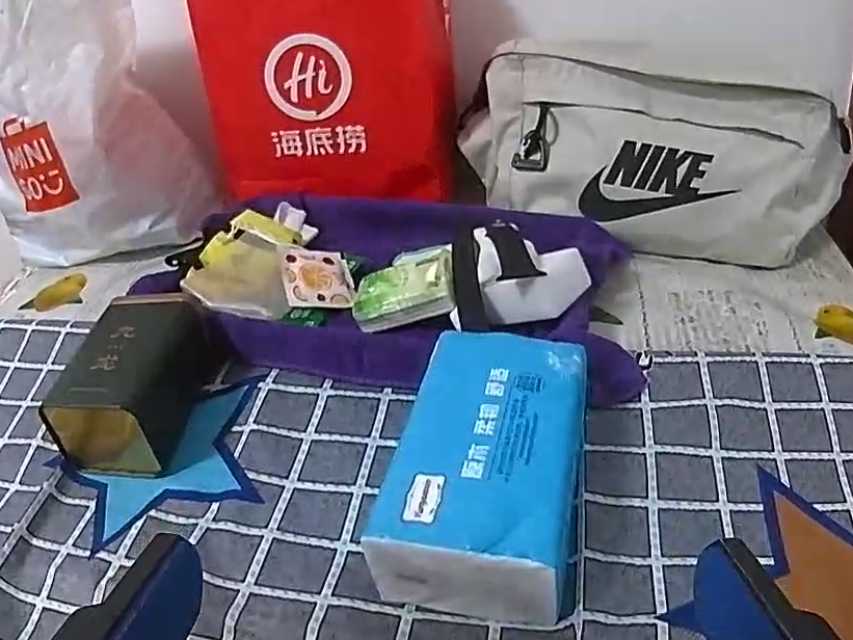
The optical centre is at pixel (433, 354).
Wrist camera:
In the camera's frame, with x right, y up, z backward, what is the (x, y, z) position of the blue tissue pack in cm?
(1.9, -4.9, -29.6)

